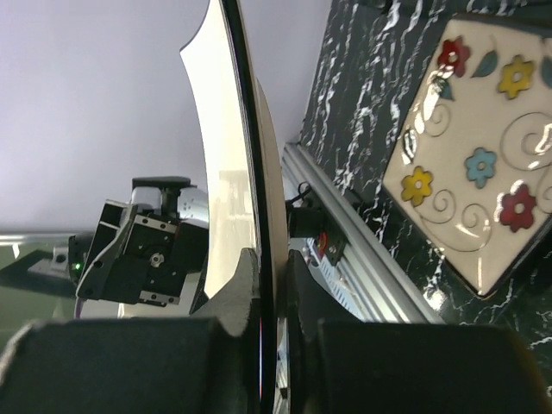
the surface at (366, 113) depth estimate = 54.3 centimetres.
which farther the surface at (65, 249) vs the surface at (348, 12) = The surface at (65, 249).
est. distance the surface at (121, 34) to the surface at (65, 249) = 56.7 centimetres.
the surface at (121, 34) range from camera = 67.9 centimetres.
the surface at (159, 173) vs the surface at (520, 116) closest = The surface at (520, 116).
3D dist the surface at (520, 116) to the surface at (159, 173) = 77.8 centimetres.
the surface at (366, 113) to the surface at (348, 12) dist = 20.9 centimetres.
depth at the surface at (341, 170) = 62.3 centimetres.
